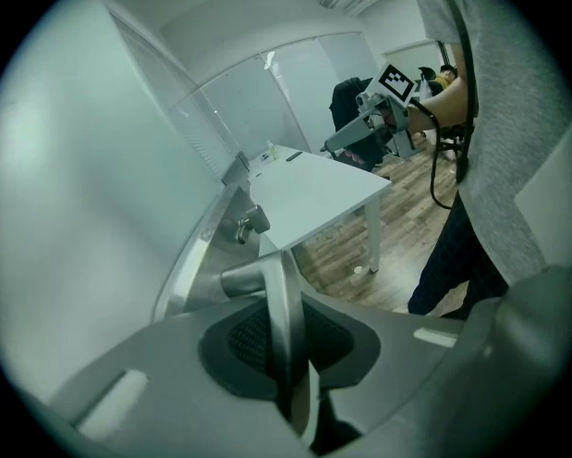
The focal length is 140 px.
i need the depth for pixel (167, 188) 0.287m
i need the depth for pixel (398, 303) 0.654m
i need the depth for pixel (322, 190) 0.589m
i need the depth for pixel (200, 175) 0.496m
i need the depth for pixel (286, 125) 2.056m
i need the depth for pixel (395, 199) 1.130m
